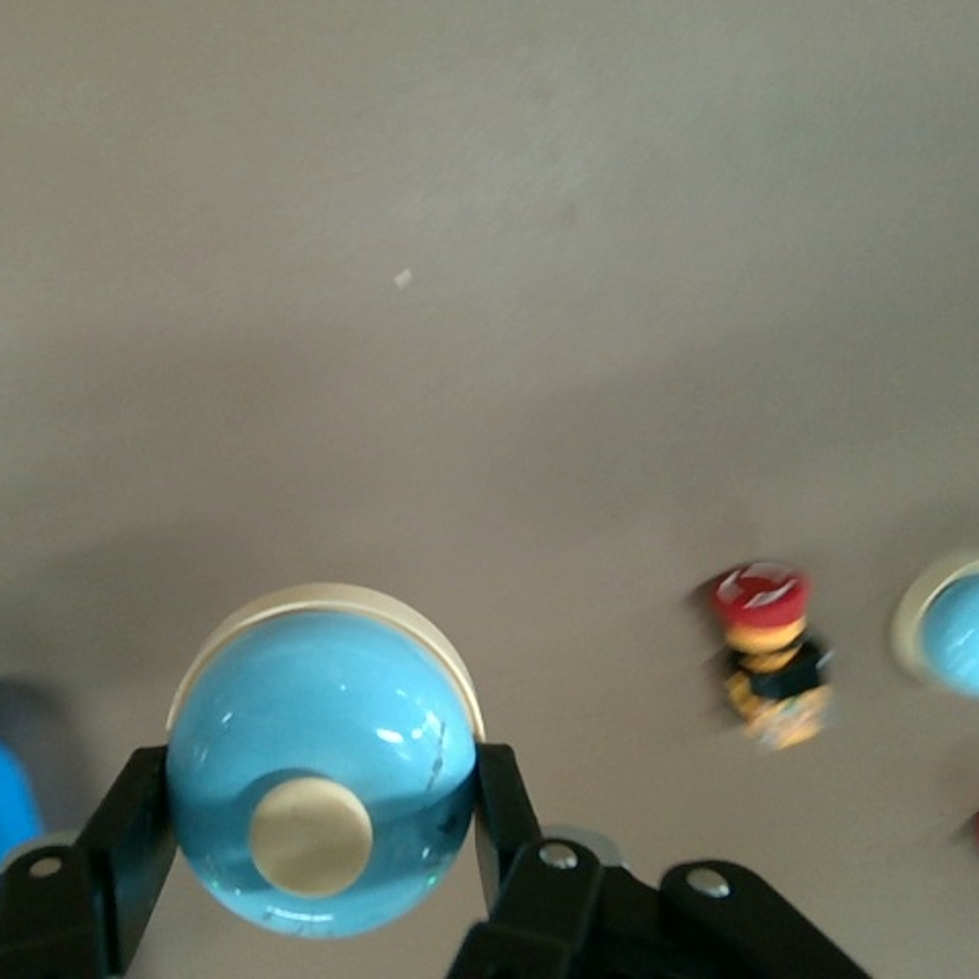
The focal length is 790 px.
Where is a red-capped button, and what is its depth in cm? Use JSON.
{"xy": [771, 653], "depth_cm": 34.5}
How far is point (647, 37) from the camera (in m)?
0.303
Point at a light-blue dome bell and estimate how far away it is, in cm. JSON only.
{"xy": [319, 757], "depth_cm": 13.1}
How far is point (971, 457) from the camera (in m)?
0.359
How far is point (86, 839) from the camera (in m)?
0.121
